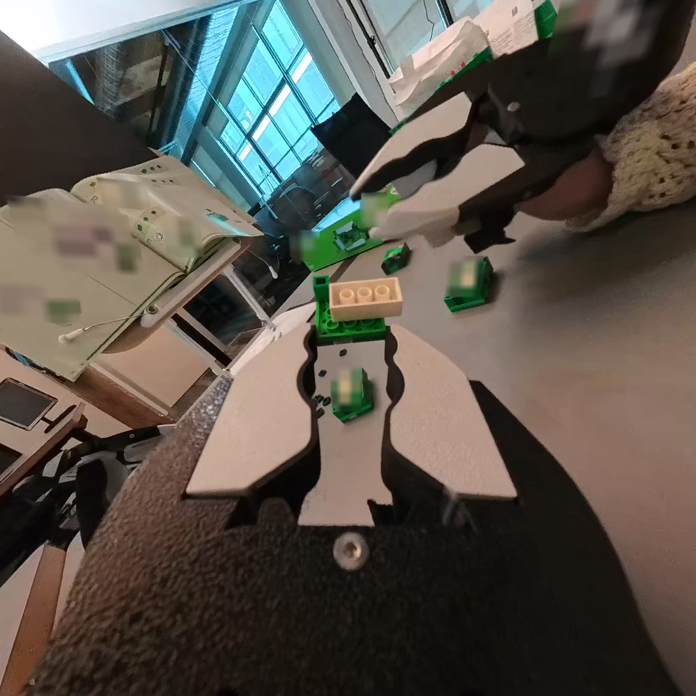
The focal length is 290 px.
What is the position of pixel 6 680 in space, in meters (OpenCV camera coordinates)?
(-0.280, 0.273, 0.239)

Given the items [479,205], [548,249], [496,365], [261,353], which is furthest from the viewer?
[548,249]

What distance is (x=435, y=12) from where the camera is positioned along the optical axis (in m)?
3.03

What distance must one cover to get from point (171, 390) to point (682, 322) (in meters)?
4.04

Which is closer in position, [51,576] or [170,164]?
[51,576]

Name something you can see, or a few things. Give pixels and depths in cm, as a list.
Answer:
- white brick (366, 299): 13.1 cm

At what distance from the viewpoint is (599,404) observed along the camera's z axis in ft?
0.47

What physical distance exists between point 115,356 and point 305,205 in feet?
9.14

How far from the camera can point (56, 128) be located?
41.4 cm

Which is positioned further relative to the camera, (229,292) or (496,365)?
(229,292)

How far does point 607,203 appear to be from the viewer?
20.6 centimetres

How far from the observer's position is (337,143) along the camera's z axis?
1.40 m

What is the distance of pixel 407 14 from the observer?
10.257ft

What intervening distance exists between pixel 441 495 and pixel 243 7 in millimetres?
5458

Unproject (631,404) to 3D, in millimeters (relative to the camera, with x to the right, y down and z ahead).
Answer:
(132, 26, 136)

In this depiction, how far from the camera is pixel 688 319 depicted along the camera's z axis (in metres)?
0.15

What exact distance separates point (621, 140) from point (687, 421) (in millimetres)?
172

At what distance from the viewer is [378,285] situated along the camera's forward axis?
13.5 cm
